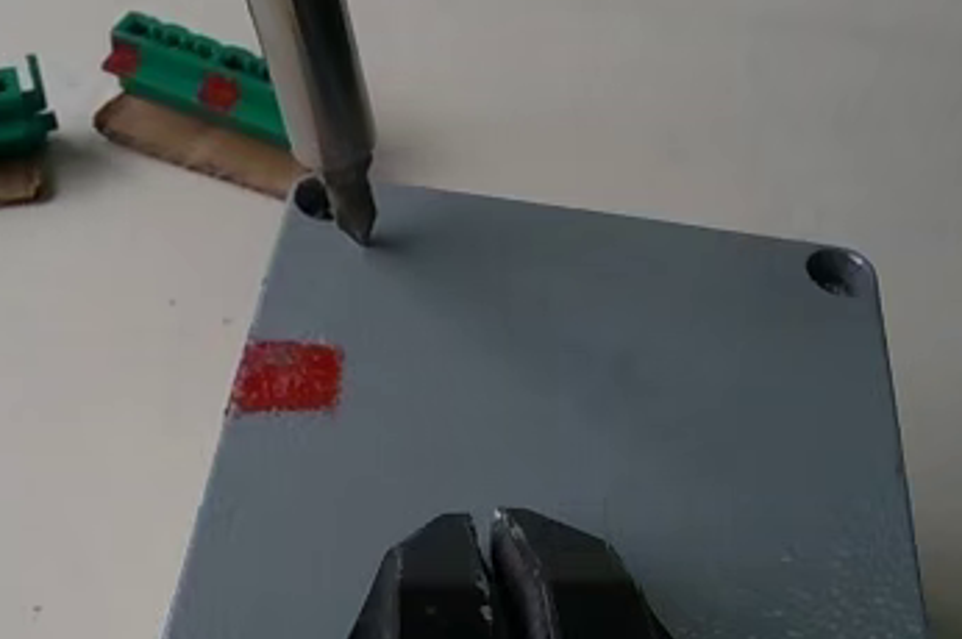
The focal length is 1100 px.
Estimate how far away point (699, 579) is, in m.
0.106
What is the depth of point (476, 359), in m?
0.125
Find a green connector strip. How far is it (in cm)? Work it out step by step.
Location: (168, 65)
Endpoints: (191, 112), (216, 42)
Size in the image = √((216 − 191)² + (112 − 42)²) = 74 px
Real size ≈ 1.5 cm
Distance from the camera = focal length × real size / size in the image = 1100 × 1.5 / 74 = 22.3 cm
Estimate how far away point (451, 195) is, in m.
0.139
